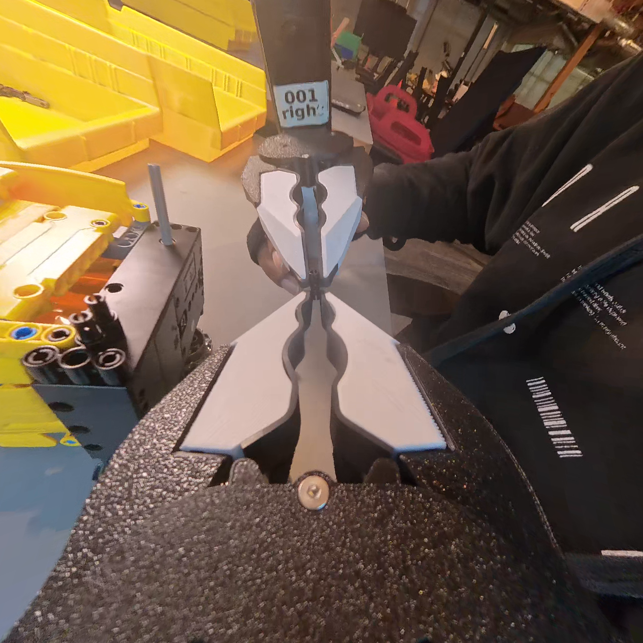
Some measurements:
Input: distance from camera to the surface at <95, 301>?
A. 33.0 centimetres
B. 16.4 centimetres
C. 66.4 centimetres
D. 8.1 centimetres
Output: D
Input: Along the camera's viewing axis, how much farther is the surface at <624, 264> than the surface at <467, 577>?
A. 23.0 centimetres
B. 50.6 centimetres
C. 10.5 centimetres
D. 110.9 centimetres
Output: C
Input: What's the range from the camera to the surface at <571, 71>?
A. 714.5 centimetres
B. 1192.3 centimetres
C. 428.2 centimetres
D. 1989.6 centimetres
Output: C
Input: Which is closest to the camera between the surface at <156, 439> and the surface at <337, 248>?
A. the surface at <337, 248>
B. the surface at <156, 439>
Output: B
